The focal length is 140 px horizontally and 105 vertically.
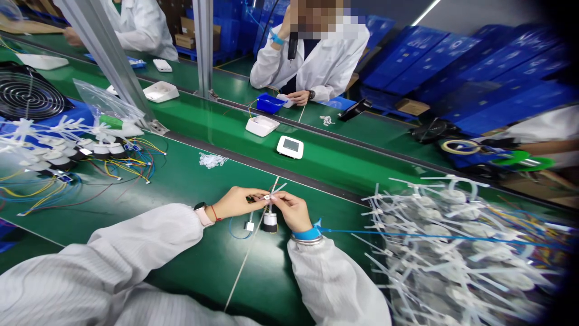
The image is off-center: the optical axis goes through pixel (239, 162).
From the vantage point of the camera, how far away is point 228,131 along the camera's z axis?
1.913 ft

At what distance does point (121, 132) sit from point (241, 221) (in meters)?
0.440

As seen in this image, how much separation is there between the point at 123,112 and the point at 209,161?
0.273 metres

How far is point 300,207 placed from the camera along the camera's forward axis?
290mm

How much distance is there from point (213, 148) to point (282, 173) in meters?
0.235

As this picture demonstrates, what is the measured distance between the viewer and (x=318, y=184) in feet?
1.362

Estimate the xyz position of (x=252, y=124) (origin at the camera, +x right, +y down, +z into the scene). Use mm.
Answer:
(46, -185, 515)

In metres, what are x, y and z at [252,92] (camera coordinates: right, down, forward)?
(0.069, -0.535, 0.810)

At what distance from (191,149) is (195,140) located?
0.060 meters

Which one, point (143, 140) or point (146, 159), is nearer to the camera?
point (146, 159)

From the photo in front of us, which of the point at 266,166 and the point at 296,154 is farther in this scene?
the point at 296,154

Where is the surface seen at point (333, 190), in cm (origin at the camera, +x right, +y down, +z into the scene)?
(27.0, 10.7, 41.0)

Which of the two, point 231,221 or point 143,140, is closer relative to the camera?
point 231,221

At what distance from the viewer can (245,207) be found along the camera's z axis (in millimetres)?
275

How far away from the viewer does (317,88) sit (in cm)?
72.1

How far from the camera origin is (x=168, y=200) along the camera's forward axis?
0.324 metres

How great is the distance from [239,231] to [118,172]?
0.342m

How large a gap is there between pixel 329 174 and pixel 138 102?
23.64 inches

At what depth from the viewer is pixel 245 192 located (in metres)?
0.289

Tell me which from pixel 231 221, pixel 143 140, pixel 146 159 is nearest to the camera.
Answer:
pixel 231 221

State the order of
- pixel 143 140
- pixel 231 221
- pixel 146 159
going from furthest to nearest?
pixel 143 140
pixel 146 159
pixel 231 221

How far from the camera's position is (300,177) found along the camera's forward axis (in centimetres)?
41.9

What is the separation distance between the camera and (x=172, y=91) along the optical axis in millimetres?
581
